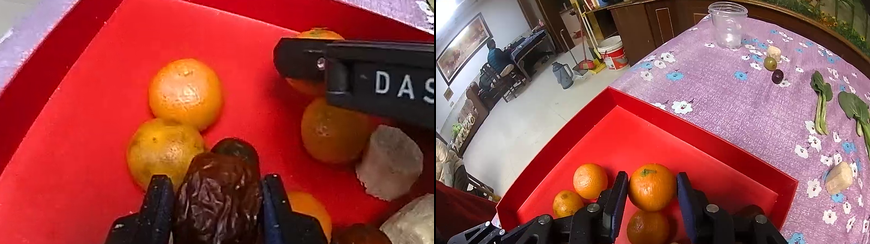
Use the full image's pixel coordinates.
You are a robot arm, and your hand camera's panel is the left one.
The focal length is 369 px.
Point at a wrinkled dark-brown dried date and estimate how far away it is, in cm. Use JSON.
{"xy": [216, 214], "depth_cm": 10.3}
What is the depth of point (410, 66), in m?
0.081
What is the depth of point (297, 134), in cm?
19.0
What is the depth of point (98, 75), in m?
0.196
